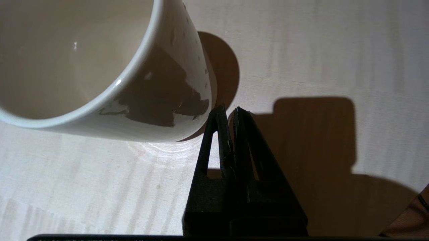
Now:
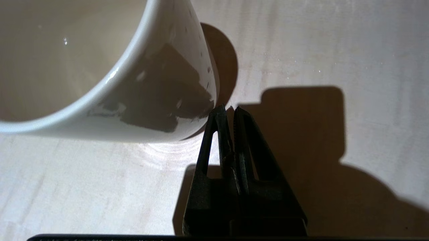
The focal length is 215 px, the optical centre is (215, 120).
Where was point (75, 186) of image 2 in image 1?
[17, 145]
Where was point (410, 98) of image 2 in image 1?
[275, 45]
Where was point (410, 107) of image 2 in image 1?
[275, 52]
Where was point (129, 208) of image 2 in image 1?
[59, 157]
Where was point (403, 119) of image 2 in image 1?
[270, 62]
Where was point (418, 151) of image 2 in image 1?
[280, 87]
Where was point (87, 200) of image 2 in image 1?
[26, 155]
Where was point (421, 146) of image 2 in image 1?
[282, 82]
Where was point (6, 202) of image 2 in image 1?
out of view
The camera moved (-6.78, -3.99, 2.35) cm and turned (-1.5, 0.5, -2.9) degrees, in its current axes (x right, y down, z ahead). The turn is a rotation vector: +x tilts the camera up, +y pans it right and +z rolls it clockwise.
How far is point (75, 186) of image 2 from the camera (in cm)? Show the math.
Same point in image 1: (17, 145)
Lens distortion: small
Without the rotation = (17, 145) rotated by (1.5, -0.5, 2.9) degrees = (13, 129)
Parallax in x = 13 - 75 = -62 px
Pixels from centre = 13 - 215 = -202 px
Depth = (focal length * move right - pixels from centre * move ahead) / parallax = (215 * (-6.78) - (-202) * 2.35) / (-62) = (-1457.7 - (-474.7)) / (-62) = -983 / (-62) = 15.9 cm
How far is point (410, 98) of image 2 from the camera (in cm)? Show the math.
Same point in image 1: (275, 45)
Lens distortion: small
Without the rotation = (275, 45) rotated by (1.5, -0.5, 2.9) degrees = (277, 42)
Parallax in x = 277 - 410 = -133 px
Pixels from centre = 277 - 215 = 62 px
Depth = (focal length * move right - pixels from centre * move ahead) / parallax = (215 * (-6.78) - 62 * 2.35) / (-133) = (-1457.7 - 145.7) / (-133) = -1603.4 / (-133) = 12.1 cm
